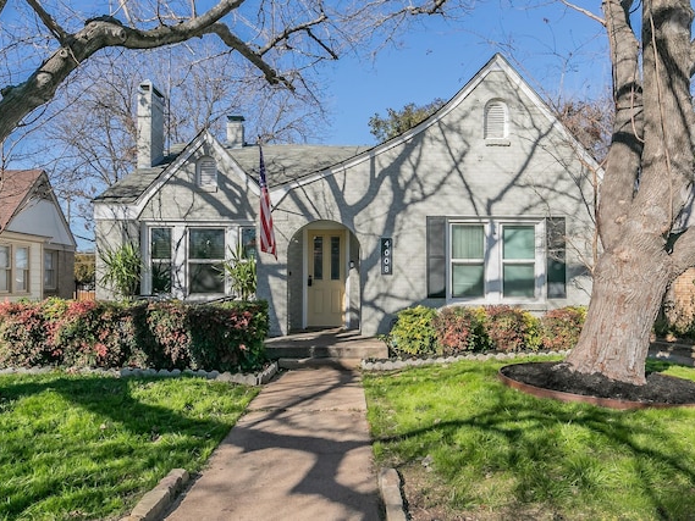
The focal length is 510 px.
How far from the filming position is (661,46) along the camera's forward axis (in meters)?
5.86

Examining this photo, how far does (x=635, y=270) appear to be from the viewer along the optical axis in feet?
18.3

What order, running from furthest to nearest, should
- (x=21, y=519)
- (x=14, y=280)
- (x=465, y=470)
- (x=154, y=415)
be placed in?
(x=14, y=280) → (x=154, y=415) → (x=465, y=470) → (x=21, y=519)

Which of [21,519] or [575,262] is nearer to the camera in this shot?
[21,519]

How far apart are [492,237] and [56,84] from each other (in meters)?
8.65

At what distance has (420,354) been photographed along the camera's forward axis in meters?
9.35

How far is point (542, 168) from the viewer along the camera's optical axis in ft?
36.1

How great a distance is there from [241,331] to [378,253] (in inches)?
155

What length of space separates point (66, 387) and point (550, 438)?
5924 millimetres

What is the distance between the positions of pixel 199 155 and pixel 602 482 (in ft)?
33.3

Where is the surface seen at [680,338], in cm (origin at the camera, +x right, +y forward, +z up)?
(845, 1302, -198)

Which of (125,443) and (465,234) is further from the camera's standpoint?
(465,234)

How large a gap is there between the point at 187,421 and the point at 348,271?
6.97 metres

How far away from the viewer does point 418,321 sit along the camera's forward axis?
30.9ft

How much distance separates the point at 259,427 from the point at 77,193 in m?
24.9

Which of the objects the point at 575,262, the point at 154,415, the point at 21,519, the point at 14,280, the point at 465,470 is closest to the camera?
the point at 21,519

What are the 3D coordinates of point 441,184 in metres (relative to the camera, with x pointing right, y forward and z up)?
(2.02, 10.96, 1.63)

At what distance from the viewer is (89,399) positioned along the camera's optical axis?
20.0ft

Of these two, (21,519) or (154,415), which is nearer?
(21,519)

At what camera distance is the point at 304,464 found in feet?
14.8

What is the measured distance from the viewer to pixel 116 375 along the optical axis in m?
7.71

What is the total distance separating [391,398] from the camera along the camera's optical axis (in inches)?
258

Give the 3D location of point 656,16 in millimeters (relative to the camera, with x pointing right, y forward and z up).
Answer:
(3546, 5890, 2805)
